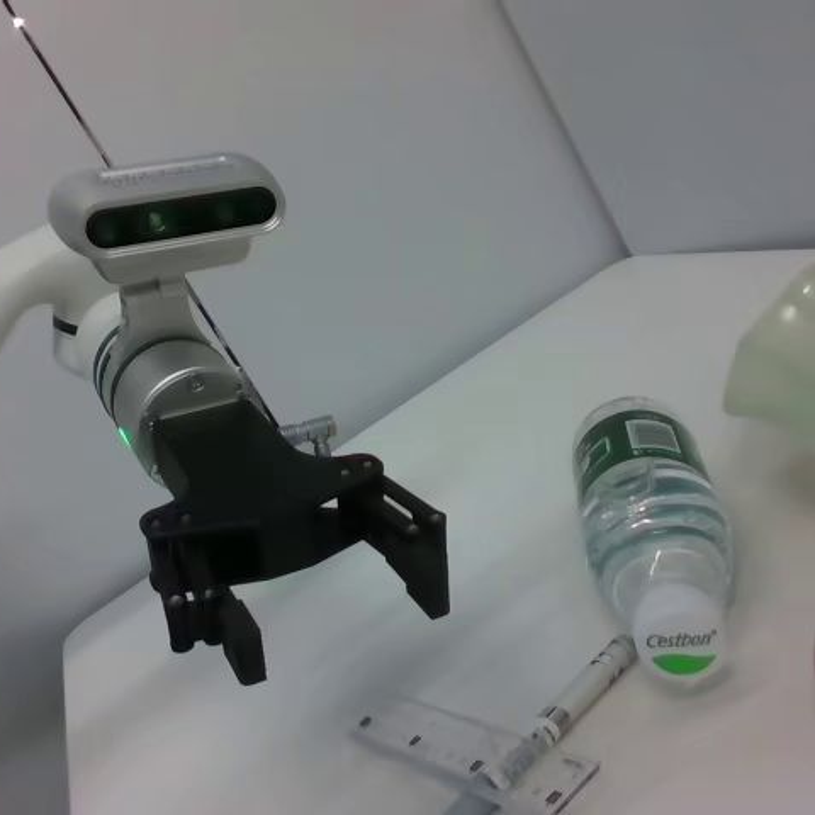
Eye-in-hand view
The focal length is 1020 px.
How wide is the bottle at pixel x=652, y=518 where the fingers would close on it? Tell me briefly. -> The real width of the bottle at pixel x=652, y=518 is roughly 6 centimeters.
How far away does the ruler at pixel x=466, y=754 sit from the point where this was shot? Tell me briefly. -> The ruler at pixel x=466, y=754 lies at roughly 41 centimeters from the camera.
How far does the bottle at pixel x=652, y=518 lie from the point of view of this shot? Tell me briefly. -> The camera sees the bottle at pixel x=652, y=518 at a depth of 41 centimeters.
